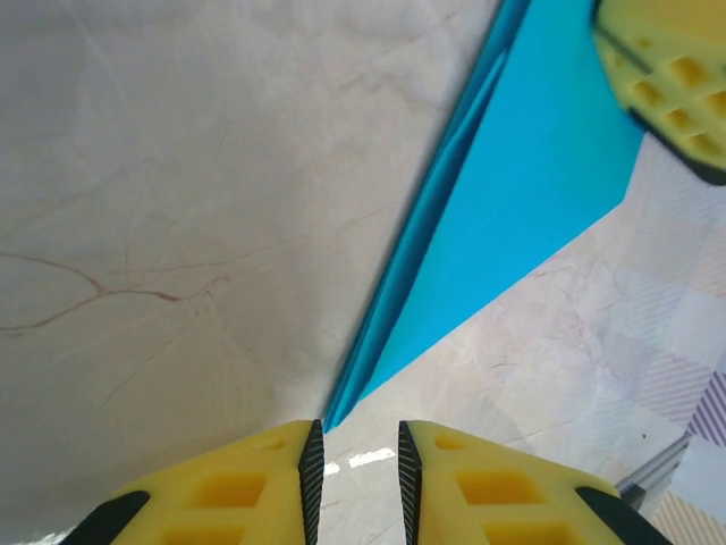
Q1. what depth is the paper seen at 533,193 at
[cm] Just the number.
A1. 13.0

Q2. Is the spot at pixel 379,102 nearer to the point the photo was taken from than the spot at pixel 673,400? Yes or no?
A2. Yes.

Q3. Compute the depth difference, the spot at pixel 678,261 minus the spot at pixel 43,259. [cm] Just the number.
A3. 20.1

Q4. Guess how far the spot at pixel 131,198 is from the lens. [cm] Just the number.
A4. 6.5

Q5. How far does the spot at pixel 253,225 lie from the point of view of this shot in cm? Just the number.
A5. 7.9

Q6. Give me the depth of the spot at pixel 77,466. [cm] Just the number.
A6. 7.4

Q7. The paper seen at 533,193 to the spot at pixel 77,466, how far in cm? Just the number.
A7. 12.7

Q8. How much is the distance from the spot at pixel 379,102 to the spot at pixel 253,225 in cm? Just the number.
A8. 3.5

